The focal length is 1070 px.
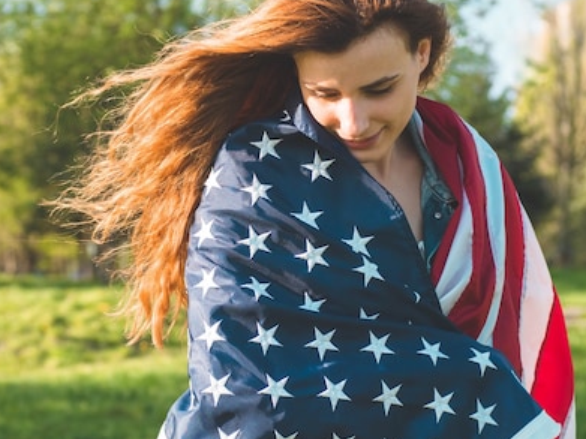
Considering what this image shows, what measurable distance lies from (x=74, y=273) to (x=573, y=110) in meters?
26.5

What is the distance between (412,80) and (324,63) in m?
0.24

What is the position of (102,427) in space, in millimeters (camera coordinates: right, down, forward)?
(-1495, 1639, 8276)

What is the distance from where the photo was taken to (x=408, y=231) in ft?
8.60

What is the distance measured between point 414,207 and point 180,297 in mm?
720

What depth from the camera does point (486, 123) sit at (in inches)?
1279

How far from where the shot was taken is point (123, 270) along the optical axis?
325 cm

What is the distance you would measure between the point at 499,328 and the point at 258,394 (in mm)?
707

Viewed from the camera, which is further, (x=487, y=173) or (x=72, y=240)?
(x=72, y=240)

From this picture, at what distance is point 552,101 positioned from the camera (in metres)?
41.4

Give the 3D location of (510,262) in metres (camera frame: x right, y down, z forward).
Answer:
(0.57, 0.11, 2.82)

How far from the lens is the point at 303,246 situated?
2572 mm

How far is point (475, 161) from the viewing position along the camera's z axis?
9.45ft

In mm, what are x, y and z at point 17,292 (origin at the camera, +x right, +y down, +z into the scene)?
(-4649, 1237, 17715)

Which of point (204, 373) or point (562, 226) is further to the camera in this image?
point (562, 226)

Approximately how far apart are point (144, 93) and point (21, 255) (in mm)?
52908

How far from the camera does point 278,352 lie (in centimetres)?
247

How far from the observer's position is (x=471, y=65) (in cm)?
2722

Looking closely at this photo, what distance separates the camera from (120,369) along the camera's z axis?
11.7 metres

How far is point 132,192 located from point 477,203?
94 centimetres

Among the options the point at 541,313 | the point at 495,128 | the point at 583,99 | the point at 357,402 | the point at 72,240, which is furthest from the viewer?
the point at 583,99

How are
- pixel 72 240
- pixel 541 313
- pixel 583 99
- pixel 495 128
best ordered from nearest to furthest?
pixel 541 313 → pixel 72 240 → pixel 495 128 → pixel 583 99

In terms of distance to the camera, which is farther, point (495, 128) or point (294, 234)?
point (495, 128)
